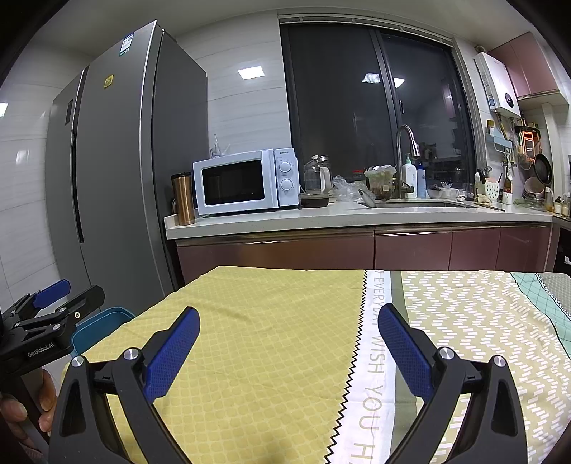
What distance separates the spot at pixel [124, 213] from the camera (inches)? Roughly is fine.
approx. 24 inches
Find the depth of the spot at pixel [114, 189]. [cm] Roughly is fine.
approx. 58 centimeters
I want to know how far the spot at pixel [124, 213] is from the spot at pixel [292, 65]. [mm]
approx. 1324 millimeters
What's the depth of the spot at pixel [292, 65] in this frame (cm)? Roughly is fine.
approx. 117 centimeters
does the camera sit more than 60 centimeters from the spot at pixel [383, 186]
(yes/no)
yes
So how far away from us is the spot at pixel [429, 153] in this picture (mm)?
approx. 1262 millimeters
